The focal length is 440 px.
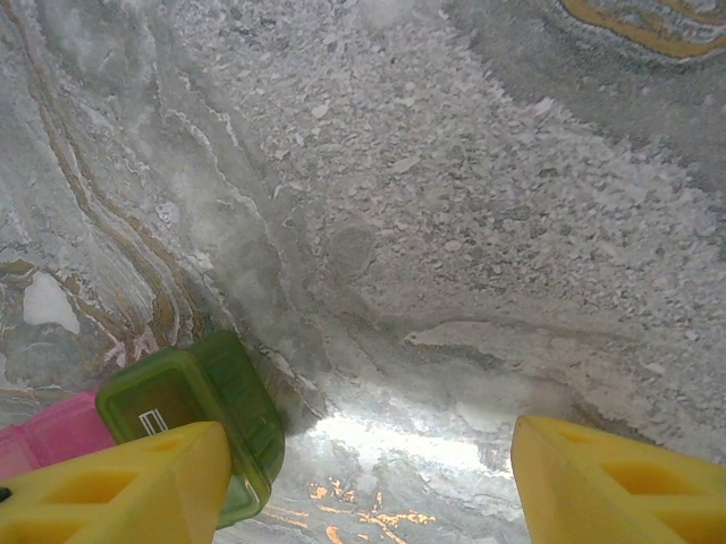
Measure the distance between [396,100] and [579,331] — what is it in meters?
0.06

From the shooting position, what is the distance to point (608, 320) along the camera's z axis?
91 millimetres

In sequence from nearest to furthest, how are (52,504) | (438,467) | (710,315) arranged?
(52,504) < (710,315) < (438,467)

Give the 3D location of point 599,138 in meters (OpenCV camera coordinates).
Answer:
(0.046, -0.026, 0.086)

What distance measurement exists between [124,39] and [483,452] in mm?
134

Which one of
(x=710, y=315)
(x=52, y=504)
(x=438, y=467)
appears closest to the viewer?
(x=52, y=504)

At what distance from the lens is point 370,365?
0.11 metres

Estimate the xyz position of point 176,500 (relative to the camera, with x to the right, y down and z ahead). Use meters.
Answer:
(-0.031, 0.037, 0.072)

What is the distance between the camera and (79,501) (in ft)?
0.23

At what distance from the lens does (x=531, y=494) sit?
0.09 meters

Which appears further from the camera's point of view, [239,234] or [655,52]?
[239,234]

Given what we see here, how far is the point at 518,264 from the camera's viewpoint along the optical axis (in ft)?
0.31

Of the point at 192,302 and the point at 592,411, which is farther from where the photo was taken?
the point at 192,302

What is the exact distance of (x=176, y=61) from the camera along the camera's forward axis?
10.7 cm

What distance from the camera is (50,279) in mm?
130

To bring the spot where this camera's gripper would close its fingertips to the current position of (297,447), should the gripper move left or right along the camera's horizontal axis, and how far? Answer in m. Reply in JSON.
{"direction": "left", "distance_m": 0.019}

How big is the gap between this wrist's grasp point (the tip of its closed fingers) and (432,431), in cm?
2.1

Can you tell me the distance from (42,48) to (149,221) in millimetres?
54

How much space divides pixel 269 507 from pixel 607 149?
12.3 centimetres

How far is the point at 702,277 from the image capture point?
0.09m

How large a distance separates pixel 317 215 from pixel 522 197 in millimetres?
46

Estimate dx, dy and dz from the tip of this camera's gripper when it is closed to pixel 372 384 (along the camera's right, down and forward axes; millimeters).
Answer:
(1, -8, 15)

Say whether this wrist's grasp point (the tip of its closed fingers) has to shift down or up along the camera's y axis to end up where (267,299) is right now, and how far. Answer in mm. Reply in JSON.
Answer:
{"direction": "up", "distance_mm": 29}

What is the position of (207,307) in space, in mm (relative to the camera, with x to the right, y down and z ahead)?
(-42, 9, 117)

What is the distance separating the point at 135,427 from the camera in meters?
0.10
